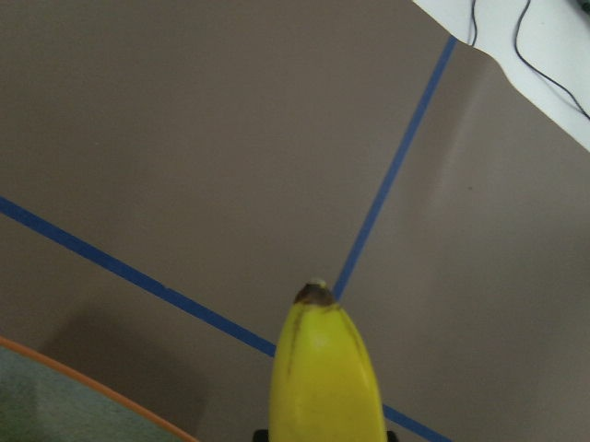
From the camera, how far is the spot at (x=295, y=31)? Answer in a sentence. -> I'd estimate 41.4 cm.
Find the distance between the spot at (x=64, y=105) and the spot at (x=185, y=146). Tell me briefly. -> Somewhere around 9.5 cm.
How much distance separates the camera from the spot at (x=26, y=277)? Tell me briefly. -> 30.8 cm, roughly.
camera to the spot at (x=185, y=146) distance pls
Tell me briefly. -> Roughly 36.1 cm from the viewpoint.
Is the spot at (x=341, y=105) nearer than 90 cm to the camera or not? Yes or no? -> Yes
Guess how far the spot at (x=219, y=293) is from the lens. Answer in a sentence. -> The spot at (x=219, y=293) sits about 35.5 cm away.
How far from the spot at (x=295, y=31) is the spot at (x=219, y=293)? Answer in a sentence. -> My estimate is 25.8 cm.
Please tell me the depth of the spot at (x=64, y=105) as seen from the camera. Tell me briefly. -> Close to 33.2 cm.
